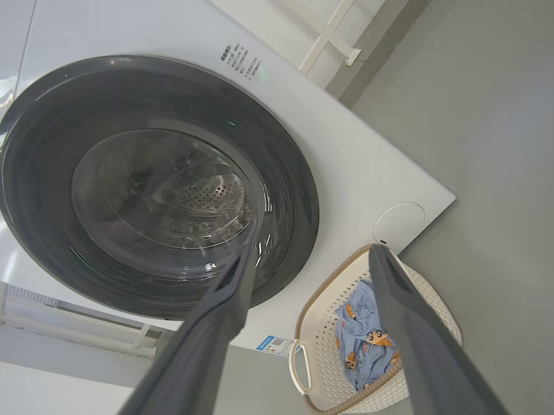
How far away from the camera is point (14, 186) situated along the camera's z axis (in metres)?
0.415

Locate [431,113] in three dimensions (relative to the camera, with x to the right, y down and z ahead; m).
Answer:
(0.402, -0.247, 0.715)

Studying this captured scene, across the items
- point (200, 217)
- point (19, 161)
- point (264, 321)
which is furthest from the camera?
point (264, 321)

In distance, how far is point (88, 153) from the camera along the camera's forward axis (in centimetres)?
42.0

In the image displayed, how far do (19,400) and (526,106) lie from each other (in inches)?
83.22

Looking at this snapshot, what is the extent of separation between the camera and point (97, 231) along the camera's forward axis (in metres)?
0.499

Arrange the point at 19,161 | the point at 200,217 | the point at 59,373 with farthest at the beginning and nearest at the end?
the point at 59,373, the point at 200,217, the point at 19,161

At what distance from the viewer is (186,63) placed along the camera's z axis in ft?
1.126

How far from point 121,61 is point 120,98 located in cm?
4.5

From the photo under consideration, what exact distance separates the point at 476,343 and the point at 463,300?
68 millimetres

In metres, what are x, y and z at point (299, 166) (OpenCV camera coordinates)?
(0.031, -0.056, 0.398)

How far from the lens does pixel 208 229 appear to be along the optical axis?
0.545 meters

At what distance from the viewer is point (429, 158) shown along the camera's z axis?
65.3 cm

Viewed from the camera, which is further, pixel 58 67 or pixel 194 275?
pixel 194 275

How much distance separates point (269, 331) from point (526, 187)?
1.911 ft

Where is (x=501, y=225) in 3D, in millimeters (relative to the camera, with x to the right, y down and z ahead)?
(370, 30, 440)

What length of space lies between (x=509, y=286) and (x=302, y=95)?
41.1 centimetres

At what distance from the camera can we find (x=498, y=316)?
0.389 metres

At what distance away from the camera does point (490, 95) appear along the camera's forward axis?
1.873 feet

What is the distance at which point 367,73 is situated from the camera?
1.076 m

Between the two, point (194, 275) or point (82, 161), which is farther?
point (194, 275)

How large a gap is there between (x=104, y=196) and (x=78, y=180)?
0.045 metres

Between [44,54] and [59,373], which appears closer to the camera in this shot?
[44,54]
